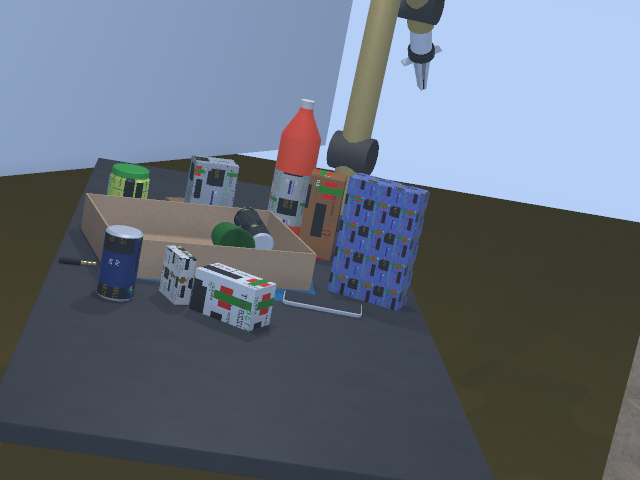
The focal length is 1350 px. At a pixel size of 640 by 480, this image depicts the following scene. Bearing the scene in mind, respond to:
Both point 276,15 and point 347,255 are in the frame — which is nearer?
point 347,255

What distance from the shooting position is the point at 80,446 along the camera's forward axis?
1817 millimetres

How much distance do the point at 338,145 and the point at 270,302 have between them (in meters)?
0.812

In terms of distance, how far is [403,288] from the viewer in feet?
8.583

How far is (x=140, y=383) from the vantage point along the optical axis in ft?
6.629

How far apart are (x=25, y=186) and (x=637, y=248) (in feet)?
10.064

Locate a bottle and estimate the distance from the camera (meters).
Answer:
(295, 166), 2.901 meters

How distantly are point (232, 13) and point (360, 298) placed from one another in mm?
4414

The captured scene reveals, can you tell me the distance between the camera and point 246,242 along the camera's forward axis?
271.5cm

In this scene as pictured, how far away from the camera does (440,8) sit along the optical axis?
3.303 metres

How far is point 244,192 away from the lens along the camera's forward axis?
131.32 inches

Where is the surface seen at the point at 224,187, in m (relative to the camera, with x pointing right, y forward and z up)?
(-0.203, 2.866, 0.112)

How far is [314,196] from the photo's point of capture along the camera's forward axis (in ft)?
9.313

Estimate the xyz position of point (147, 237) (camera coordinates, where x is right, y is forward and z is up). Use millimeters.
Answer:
(-355, 2773, 5)

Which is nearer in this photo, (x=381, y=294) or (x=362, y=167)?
(x=381, y=294)

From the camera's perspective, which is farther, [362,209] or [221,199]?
[221,199]

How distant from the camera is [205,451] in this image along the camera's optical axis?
183.2 centimetres

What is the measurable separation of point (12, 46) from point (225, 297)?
362.1cm
